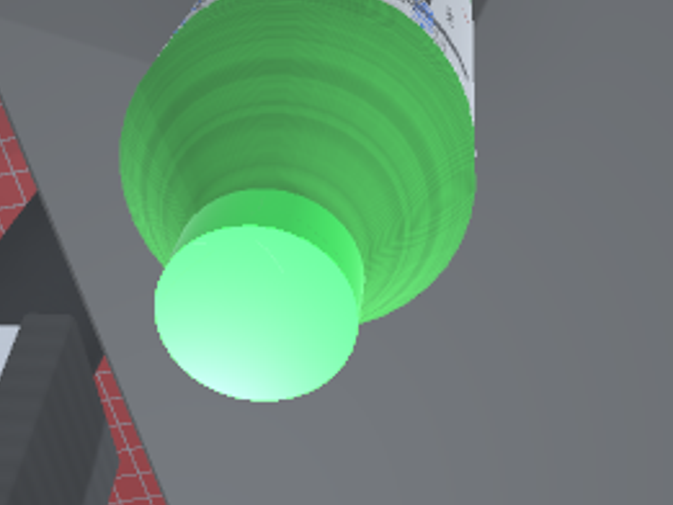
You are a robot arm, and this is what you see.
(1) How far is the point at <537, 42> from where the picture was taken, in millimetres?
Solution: 329 mm
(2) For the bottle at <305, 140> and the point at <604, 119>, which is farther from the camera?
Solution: the point at <604, 119>
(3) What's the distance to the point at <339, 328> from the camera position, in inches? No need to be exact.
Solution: 7 in
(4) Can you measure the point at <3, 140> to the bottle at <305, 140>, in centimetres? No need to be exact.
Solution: 108 cm
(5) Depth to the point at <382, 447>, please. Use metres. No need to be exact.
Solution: 0.40 m
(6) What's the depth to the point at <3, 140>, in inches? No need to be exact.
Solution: 48 in
